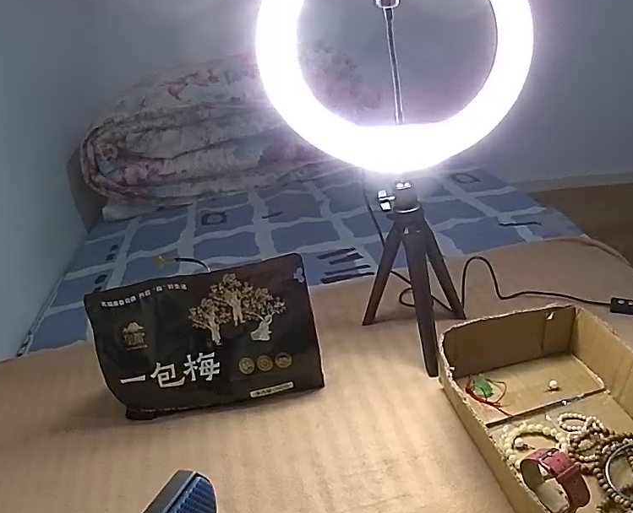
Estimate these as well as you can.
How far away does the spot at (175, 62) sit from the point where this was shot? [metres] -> 1.506 m
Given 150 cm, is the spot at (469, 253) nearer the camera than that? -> Yes
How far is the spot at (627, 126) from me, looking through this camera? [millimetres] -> 1905 mm
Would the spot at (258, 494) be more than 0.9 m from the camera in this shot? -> No
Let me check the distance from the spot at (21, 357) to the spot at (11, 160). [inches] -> 15.6 in
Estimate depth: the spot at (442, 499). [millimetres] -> 383 mm
